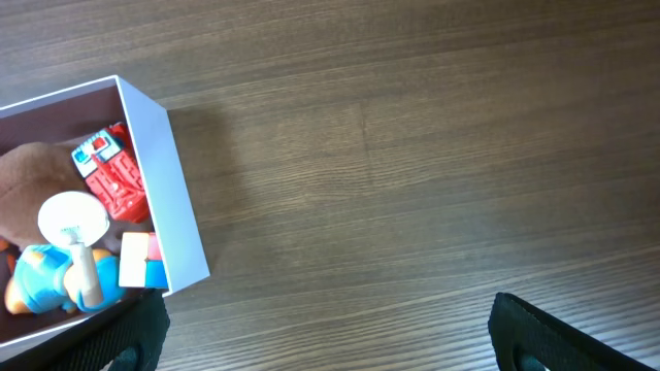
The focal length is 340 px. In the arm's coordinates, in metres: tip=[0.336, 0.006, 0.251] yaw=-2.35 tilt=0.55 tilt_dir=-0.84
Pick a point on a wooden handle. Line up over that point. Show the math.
Wooden handle: at (80, 253)
Where the gripper would land: (319, 246)
Error right in the image: about -0.206 m
Error up in the image: about -0.002 m
Image right, in the arm's axes = (cos(yaw), sin(yaw)) = (cos(-2.35), sin(-2.35)) = (-0.703, -0.711)
Image up, in the arm's axes = (-sin(yaw), cos(yaw)) = (0.711, -0.703)
Move = error right * image right + error up * image up = -0.206 * (-0.703, -0.711) + (-0.002) * (0.711, -0.703) = (0.143, 0.148) m
Goal = tip + move = (0.336, 0.006) + (0.143, 0.148) = (0.479, 0.154) m
Length of the move = sqrt(0.143^2 + 0.148^2) = 0.206 m
Already lined up (within 0.02 m)? 0.206 >= 0.02, so no
